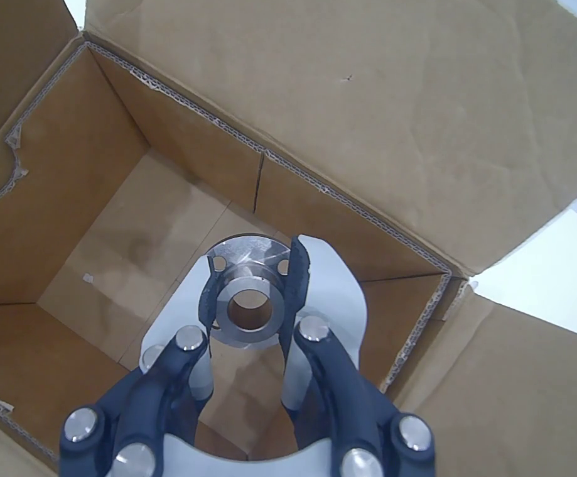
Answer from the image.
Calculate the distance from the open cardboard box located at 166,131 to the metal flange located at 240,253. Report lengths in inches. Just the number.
7.5
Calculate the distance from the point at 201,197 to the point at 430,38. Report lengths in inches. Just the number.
10.1
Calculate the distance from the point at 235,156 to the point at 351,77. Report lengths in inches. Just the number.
3.9
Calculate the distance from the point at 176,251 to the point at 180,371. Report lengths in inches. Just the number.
10.8
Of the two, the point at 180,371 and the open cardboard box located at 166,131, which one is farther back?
open cardboard box located at 166,131
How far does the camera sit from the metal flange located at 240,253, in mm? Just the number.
133
